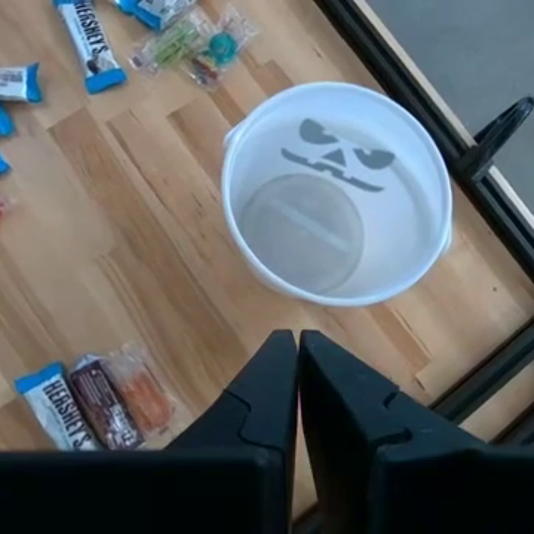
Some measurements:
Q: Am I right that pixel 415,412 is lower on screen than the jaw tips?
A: yes
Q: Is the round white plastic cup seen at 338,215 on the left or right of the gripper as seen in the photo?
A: right
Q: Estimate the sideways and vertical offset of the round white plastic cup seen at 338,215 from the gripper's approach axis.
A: right: 2.3 inches; down: 2.0 inches
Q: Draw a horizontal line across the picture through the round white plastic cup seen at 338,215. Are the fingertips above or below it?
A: below
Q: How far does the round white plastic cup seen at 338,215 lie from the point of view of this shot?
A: 16.6 inches
